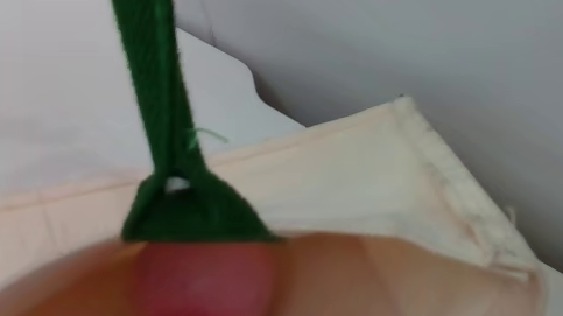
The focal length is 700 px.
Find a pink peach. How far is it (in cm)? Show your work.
Position in the image: (206, 286)
Edges: (135, 290), (273, 290)
Size in pixels = 273 - 135 = 138 px
Actual size ≈ 6.6 cm
Depth = focal length · actual size / size in pixels = 700 · 6.6 / 138 = 33.5 cm
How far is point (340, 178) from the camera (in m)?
0.406
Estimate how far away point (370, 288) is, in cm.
36.4
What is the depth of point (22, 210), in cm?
41.4
